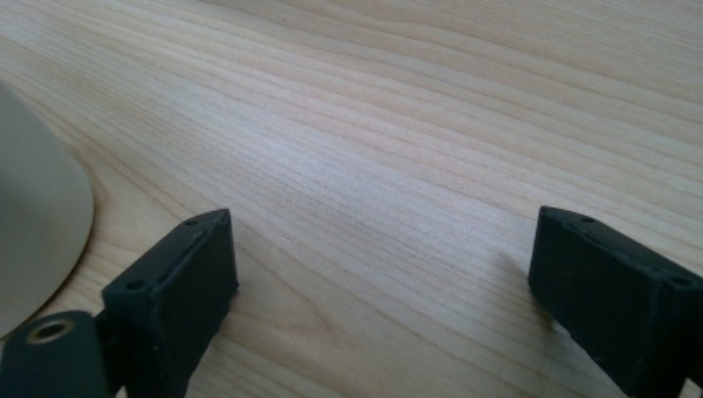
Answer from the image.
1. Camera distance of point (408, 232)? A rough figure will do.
That's 11 cm.
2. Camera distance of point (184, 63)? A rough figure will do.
That's 15 cm.
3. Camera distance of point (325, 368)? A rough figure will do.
That's 9 cm.
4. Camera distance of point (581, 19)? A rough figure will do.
That's 16 cm.
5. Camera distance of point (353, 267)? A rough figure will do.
That's 10 cm.
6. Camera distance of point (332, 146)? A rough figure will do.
That's 13 cm.
